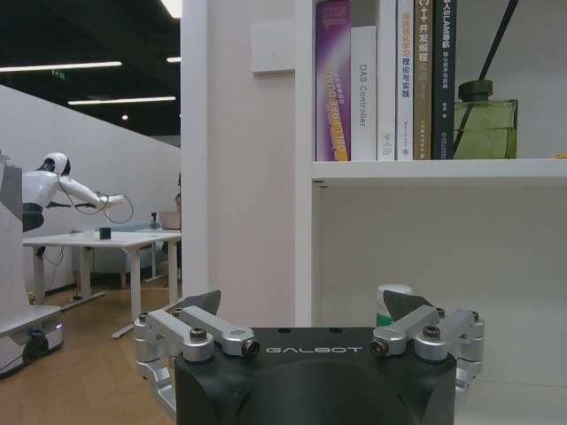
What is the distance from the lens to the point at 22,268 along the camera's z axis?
85.57 inches

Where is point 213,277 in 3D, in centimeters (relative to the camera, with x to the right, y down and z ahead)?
(-12.8, 11.4, 65.6)

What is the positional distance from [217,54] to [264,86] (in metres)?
0.108

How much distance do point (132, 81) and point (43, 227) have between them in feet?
12.195

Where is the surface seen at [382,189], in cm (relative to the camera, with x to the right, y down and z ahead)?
(16.4, -4.6, 57.4)

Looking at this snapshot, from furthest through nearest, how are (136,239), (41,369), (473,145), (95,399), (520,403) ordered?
(136,239), (41,369), (95,399), (520,403), (473,145)

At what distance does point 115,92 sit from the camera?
6304 millimetres

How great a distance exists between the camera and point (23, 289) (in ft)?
7.168

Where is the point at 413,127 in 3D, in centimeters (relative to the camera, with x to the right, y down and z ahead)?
(15.2, -10.3, 40.6)

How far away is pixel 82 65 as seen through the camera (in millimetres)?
5768

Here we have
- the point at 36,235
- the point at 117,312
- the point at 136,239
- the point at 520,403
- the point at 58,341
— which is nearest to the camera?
the point at 520,403

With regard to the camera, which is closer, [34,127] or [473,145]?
[473,145]

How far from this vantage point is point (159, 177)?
5.750 metres

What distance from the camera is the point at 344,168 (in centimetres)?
37.0

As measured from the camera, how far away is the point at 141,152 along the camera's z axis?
5310mm

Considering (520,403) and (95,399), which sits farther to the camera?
(95,399)

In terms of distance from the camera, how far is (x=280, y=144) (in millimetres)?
628

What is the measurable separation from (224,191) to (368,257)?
0.929 ft

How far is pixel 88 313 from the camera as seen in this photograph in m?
3.184

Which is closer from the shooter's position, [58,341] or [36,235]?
[58,341]

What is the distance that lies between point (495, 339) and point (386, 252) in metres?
0.228

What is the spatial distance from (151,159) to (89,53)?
2042 millimetres

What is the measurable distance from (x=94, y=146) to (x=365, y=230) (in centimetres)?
461.3
